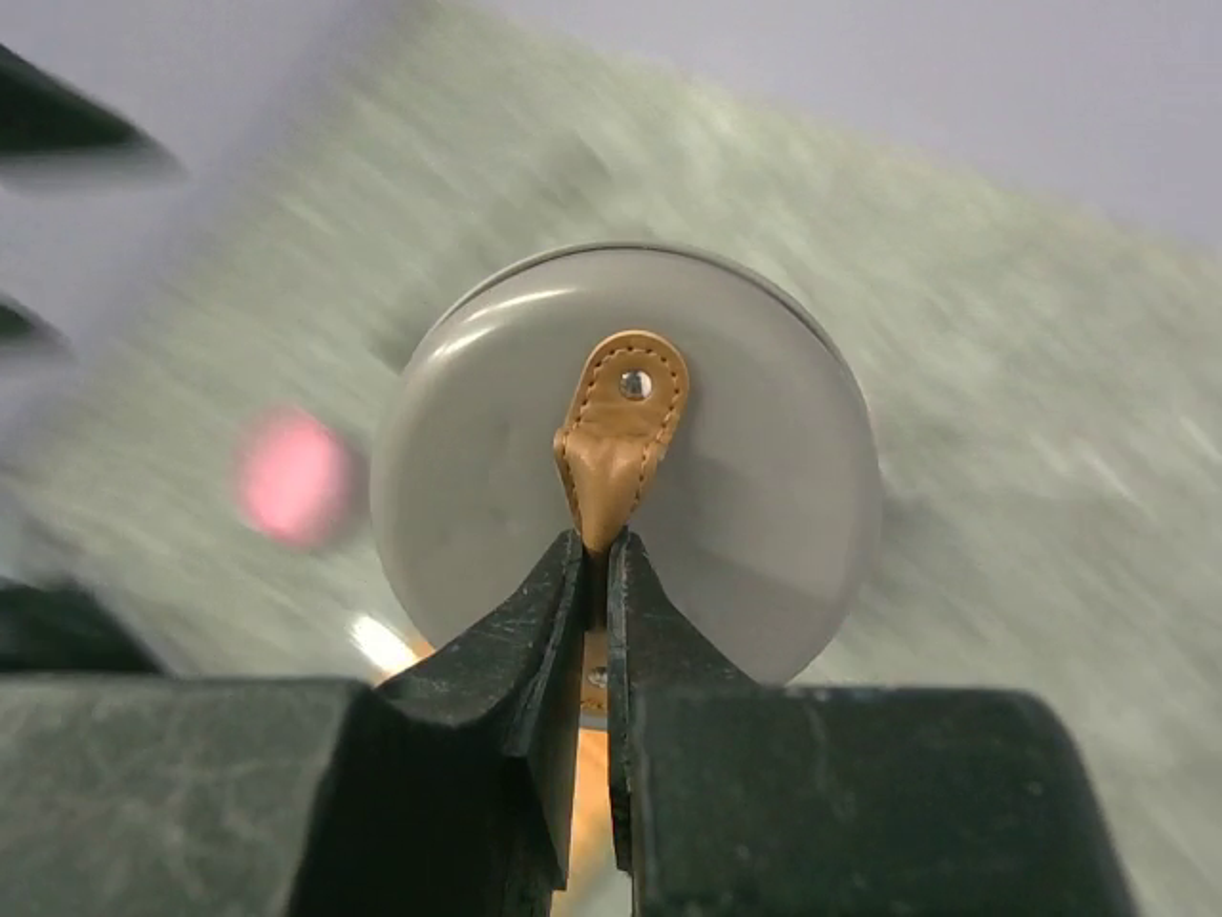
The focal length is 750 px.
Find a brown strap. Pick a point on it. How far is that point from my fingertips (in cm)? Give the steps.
Where the fingertips would meet: at (598, 547), depth ≈ 14.9 cm
Brown strap: at (631, 400), depth ≈ 13.7 cm
Ahead = object depth - fingertip depth = 13.7 - 14.9 = -1.2 cm
Right of the fingertips ≈ 0.6 cm
Down from the fingertips ≈ -2.8 cm
Distance = √(ahead² + right² + down²) = √((-1.2)² + 0.6² + (-2.8)²) = 3.1 cm
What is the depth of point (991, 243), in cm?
59.7
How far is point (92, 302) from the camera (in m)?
0.772
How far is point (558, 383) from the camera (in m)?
0.141
